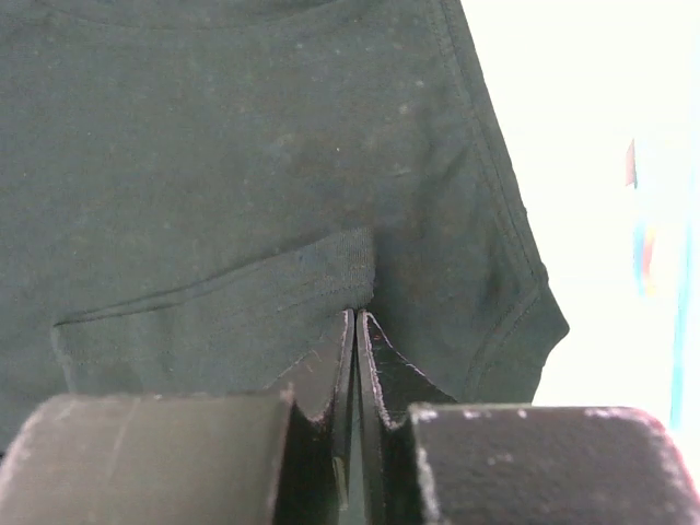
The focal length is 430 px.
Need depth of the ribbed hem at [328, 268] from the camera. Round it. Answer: about 0.20 meters
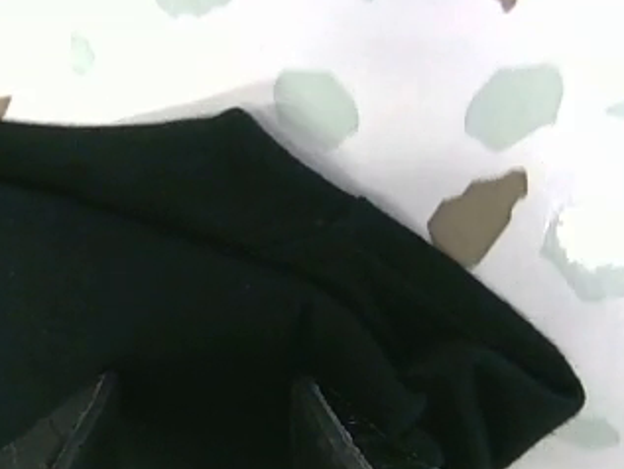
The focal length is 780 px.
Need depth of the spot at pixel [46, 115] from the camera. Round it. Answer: about 0.14 meters
